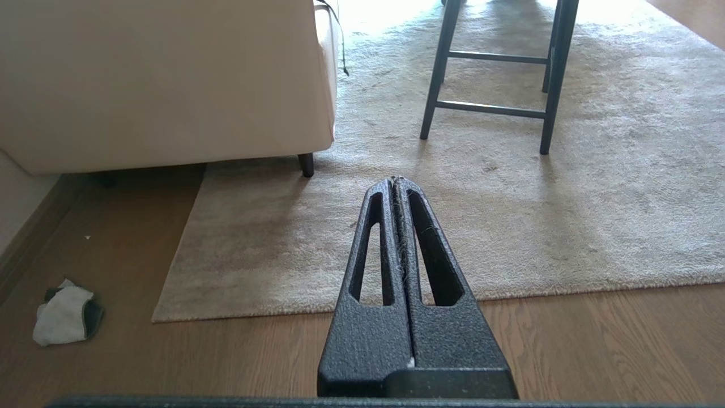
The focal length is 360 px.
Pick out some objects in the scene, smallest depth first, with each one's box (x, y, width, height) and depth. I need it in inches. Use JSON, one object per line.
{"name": "beige sofa", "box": [0, 0, 338, 176], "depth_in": 31.4}
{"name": "crumpled grey cloth", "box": [32, 279, 71, 67], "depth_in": 32.1}
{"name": "beige rug", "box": [153, 0, 572, 322], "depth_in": 38.5}
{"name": "black stool", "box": [420, 0, 159, 155], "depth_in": 41.5}

